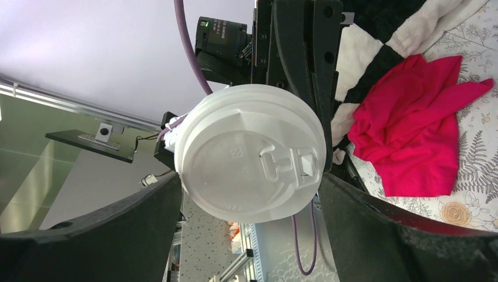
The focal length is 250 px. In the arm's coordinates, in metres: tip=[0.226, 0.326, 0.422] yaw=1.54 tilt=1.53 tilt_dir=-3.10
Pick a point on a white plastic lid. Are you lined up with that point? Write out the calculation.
White plastic lid: at (249, 148)
Spot straight below the gripper: (250, 175)
Offset right in the image ≈ 0.023 m
Offset up in the image ≈ 0.002 m
Image right, in the arm's axes = (cos(yaw), sin(yaw)) = (cos(1.54), sin(1.54)) = (0.031, 1.000)
Image up, in the arm's axes = (-sin(yaw), cos(yaw)) = (-1.000, 0.031)
Move = offset right × image right + offset up × image up = 0.023 × (0.031, 1.000) + 0.002 × (-1.000, 0.031) = (-0.001, 0.023) m
Goal = tip + move = (0.226, 0.326) + (-0.001, 0.023) = (0.225, 0.349) m
Distance to move = √((-0.001)² + 0.023²) = 0.023 m
Lined up (within 0.02 m)? 0.023 ≥ 0.02, so no
